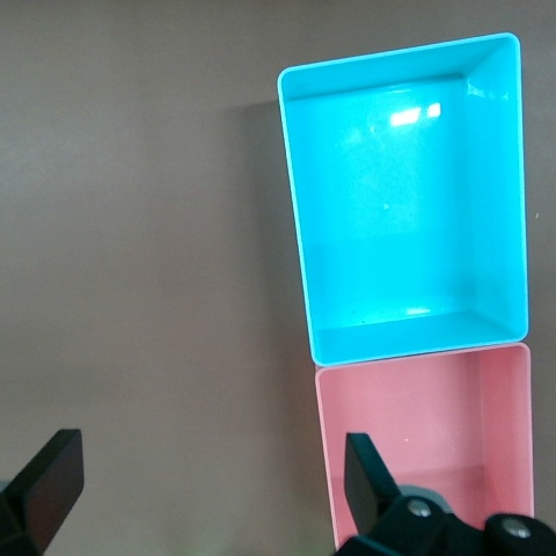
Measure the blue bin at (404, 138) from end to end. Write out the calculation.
Physical size ≈ 31.1 cm
Opposite edges: (396, 51), (434, 349)
Size in the image = sqrt((434 - 396)^2 + (349 - 51)^2) = 300 px
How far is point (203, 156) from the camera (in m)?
0.546
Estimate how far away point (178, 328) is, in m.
0.584
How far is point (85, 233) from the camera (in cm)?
56.7
